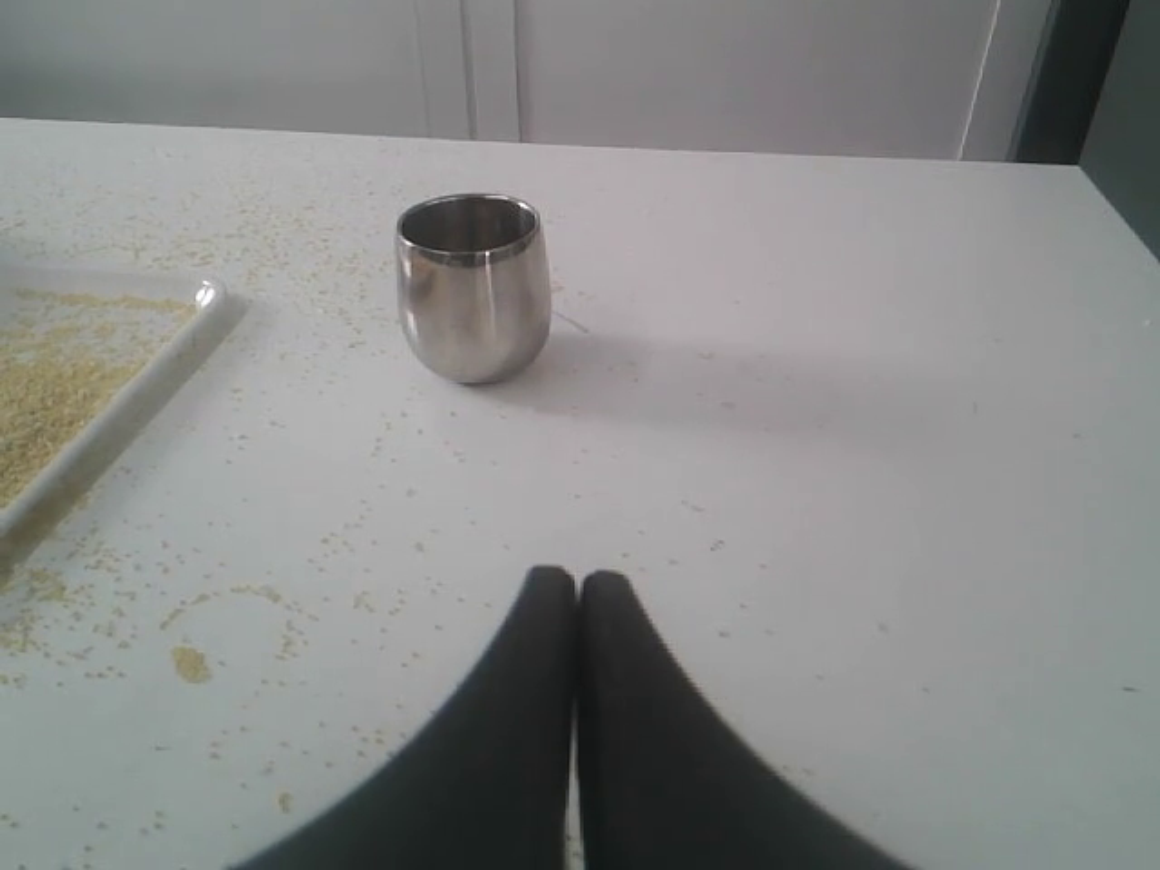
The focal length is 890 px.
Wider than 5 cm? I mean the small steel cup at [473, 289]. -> yes
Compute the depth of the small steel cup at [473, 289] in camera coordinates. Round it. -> 42 cm
